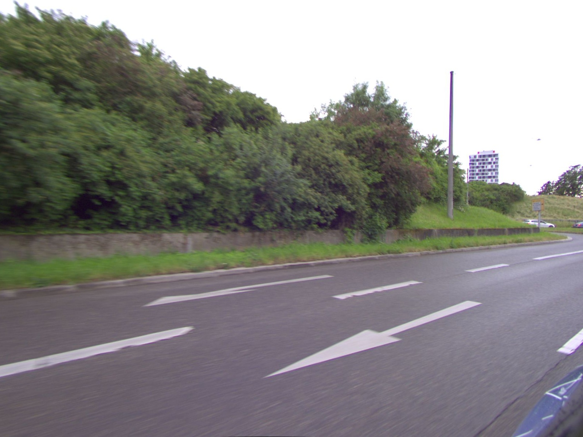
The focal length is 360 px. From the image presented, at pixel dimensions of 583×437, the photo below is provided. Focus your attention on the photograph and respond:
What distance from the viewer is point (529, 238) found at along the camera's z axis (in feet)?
78.9

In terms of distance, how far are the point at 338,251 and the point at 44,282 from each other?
8.49 m

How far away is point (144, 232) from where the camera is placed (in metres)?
9.76

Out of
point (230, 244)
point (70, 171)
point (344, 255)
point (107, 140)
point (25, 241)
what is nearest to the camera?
point (25, 241)

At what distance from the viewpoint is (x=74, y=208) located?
33.8 ft

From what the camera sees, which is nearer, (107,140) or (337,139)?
(107,140)

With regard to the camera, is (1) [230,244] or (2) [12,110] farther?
(1) [230,244]

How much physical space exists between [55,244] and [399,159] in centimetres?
1320

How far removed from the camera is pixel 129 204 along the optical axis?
933 centimetres

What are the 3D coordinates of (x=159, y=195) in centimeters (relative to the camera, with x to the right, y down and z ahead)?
(-372, -61, 992)

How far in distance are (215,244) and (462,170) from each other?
82.4 ft

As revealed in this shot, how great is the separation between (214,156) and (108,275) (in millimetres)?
5232

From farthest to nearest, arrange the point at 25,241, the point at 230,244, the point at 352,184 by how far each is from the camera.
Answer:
the point at 352,184, the point at 230,244, the point at 25,241

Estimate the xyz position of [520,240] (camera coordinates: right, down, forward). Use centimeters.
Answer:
(1383, 125, 2289)

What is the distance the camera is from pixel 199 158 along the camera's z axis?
11.1 meters

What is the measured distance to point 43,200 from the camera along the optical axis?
25.6 ft

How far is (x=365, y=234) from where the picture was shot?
16.4 m

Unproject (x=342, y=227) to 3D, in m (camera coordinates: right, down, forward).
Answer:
(2.15, 0.38, 15.55)

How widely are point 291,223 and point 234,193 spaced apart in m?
2.77

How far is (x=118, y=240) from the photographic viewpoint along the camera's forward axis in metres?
9.26

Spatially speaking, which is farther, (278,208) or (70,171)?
(278,208)

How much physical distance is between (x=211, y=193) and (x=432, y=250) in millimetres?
9779

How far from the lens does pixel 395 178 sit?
54.6ft
